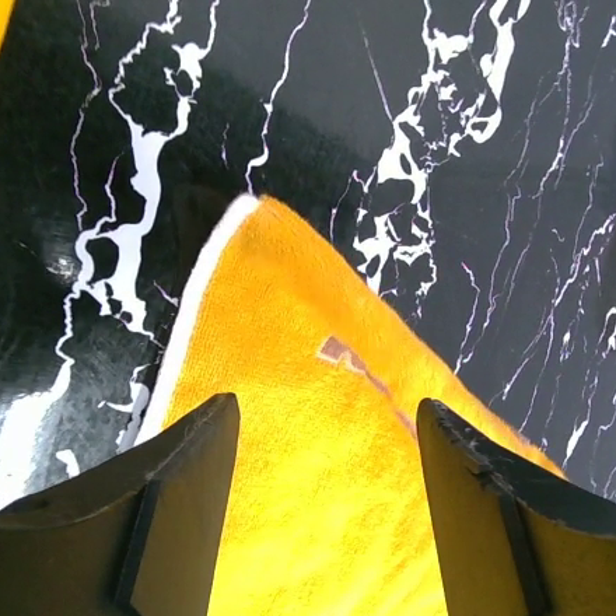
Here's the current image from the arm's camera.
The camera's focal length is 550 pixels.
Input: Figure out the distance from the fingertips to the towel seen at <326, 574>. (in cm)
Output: The gap is 13.0 centimetres.
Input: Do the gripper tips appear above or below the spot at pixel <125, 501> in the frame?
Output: In the frame, the gripper tips are above the spot at pixel <125, 501>.
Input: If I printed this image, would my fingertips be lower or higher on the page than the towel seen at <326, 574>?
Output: The fingertips are higher in the image.
